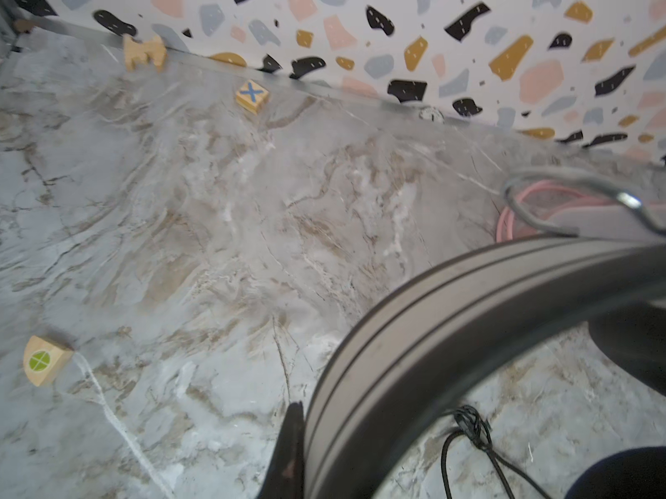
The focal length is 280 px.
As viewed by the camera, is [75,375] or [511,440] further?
[511,440]

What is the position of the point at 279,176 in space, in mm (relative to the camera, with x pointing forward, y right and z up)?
(342, -67, 82)

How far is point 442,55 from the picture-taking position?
386 mm

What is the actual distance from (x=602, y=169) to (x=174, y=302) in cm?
64.1

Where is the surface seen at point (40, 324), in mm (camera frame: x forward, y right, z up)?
(241, -269, -64)

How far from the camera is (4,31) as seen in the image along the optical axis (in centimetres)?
33.9

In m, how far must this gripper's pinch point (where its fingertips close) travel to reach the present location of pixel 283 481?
0.03

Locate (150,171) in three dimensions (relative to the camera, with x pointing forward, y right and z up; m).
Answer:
(0.308, -0.206, 0.081)

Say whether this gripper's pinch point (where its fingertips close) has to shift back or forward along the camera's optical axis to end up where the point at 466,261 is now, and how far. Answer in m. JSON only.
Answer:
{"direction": "back", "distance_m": 0.020}

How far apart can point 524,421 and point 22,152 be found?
60.7cm

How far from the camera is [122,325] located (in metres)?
0.26

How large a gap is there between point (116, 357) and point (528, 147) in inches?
23.28

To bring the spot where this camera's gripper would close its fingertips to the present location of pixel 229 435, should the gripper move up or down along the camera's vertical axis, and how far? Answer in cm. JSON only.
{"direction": "down", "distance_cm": 10.5}

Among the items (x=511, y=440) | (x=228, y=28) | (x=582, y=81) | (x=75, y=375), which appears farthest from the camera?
(x=582, y=81)

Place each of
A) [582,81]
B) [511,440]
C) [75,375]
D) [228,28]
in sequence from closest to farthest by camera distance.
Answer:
[75,375] → [511,440] → [228,28] → [582,81]

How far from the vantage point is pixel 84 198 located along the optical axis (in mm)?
284

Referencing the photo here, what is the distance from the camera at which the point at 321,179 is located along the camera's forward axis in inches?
13.93

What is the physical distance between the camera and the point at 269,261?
0.31 meters

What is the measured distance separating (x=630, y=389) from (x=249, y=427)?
1.498 ft

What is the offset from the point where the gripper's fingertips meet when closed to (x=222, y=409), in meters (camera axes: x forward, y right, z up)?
(0.161, -0.098, -0.086)

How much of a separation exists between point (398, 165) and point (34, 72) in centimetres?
44.5

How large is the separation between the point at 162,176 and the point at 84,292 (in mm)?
136

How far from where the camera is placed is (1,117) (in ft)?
0.95

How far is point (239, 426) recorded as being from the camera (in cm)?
25.1

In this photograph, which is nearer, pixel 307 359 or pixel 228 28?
pixel 307 359

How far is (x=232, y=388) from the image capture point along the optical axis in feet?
0.85

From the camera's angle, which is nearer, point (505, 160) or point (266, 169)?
point (266, 169)
